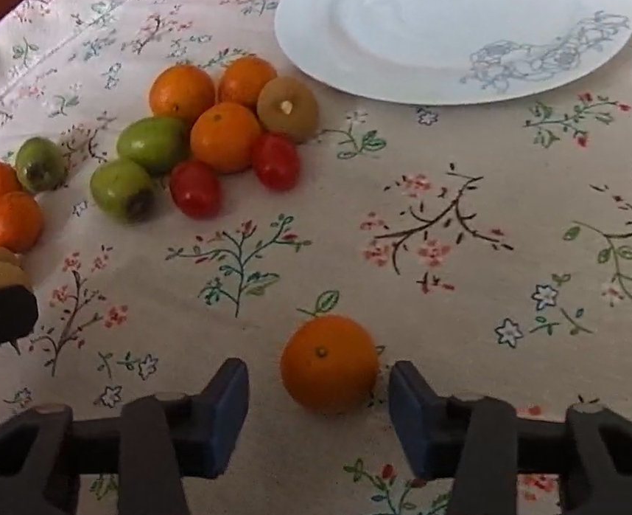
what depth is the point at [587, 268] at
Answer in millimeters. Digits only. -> 179
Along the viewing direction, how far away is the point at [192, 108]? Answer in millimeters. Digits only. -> 253
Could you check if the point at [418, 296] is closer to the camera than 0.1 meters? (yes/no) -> no
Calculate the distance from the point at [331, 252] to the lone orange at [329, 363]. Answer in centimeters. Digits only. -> 5.9
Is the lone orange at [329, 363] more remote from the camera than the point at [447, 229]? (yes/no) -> no
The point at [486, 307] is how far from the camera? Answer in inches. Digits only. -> 7.1
